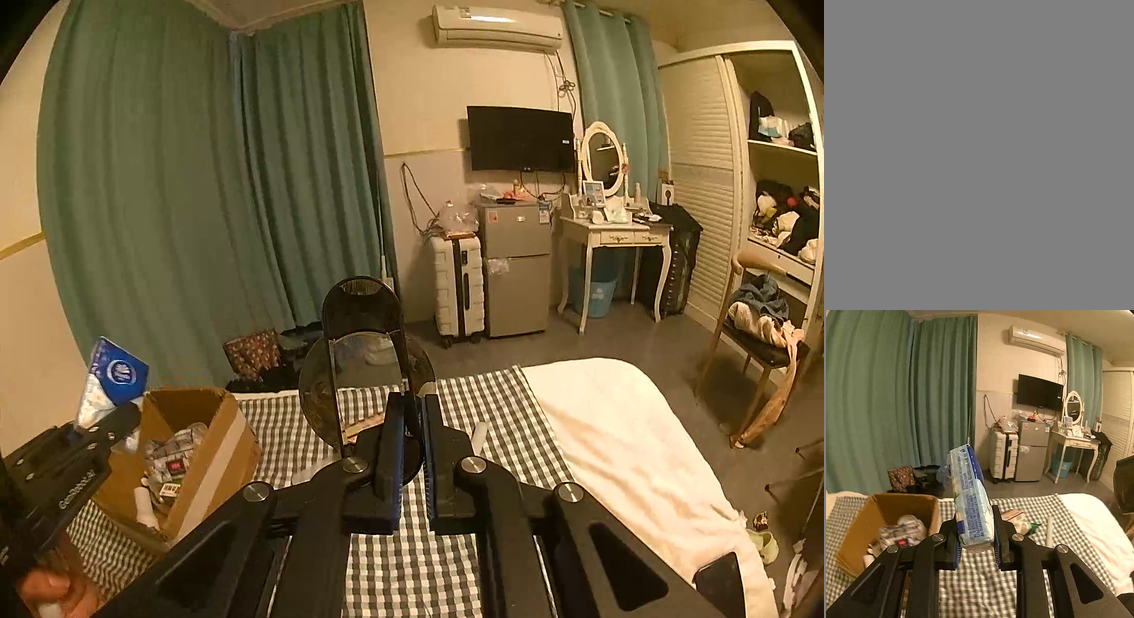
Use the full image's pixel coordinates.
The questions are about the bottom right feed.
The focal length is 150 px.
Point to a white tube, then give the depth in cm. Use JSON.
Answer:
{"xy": [1050, 530], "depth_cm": 44.6}

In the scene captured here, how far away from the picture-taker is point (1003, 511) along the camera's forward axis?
1.792 ft

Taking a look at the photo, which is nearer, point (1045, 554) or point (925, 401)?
point (1045, 554)

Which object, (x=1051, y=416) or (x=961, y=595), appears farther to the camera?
(x=1051, y=416)

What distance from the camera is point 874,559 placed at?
10.39 inches

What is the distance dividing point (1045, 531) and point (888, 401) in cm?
171.3

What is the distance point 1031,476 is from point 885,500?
1.812 m

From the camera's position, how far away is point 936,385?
1780 mm

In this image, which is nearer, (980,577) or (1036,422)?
(980,577)

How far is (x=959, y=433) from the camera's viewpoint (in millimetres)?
2073

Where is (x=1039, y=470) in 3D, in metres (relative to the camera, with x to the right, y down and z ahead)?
(0.796, 0.082, 1.890)

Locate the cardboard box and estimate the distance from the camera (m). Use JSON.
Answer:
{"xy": [860, 530], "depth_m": 0.274}

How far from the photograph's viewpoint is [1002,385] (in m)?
1.810

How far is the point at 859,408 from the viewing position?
0.792 m

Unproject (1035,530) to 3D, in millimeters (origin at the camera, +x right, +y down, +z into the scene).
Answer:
(189, 223, 446)

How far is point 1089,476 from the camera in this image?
1936 mm

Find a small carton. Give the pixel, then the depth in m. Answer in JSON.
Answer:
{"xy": [1013, 515], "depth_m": 0.465}

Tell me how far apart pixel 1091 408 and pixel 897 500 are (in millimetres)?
2777

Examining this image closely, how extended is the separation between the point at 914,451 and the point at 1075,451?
254.0 centimetres

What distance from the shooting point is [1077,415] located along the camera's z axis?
1.894 meters
